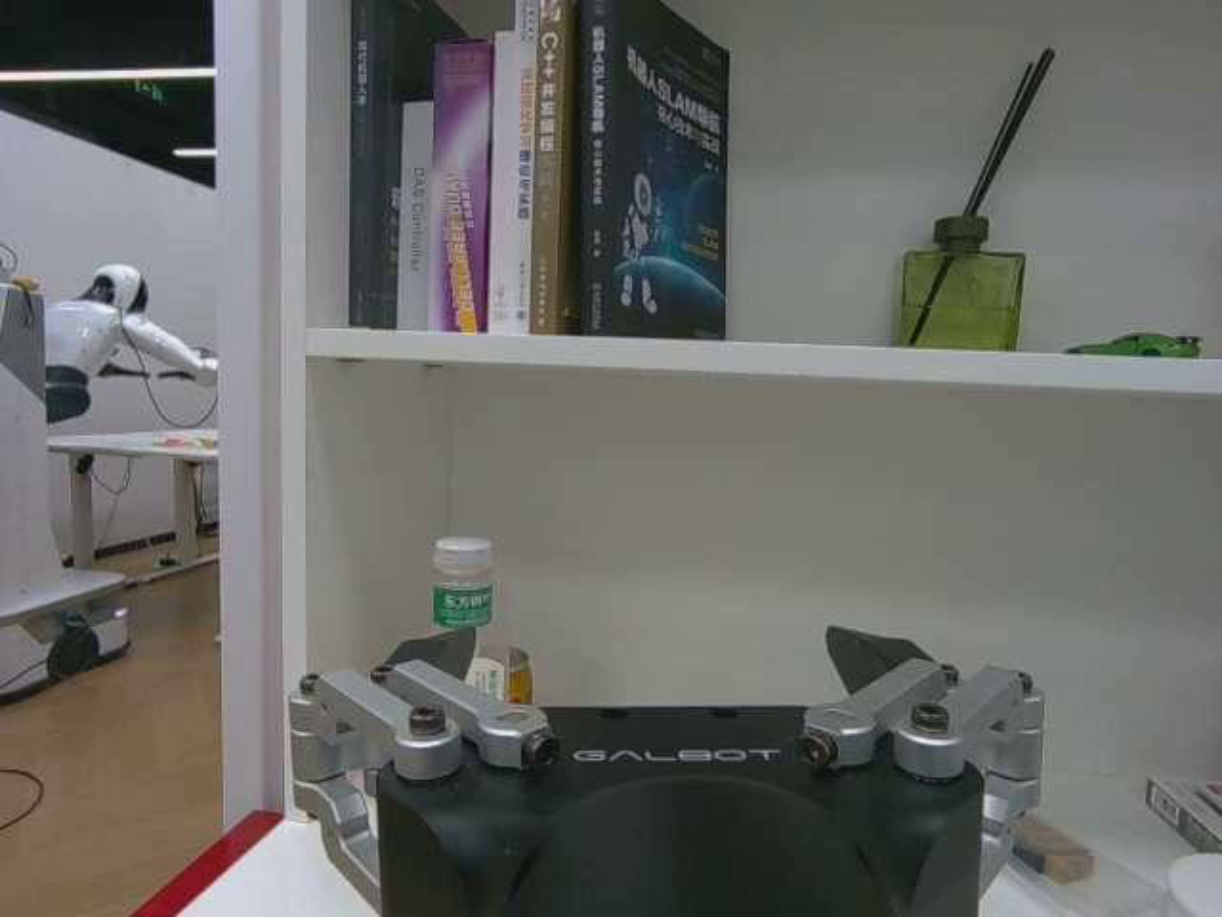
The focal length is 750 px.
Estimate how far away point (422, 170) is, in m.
0.534
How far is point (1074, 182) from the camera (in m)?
0.601
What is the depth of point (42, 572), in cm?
245.6
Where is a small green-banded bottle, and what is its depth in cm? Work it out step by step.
Pixel: (978, 304)
Edges: (904, 278), (1022, 287)
Span in pixels = √((1022 - 904)² + (287 - 278)²) = 118 px
True span ≈ 8.8 cm
Distance = focal length · true span / span in pixels = 750 · 8.8 / 118 = 55.9 cm
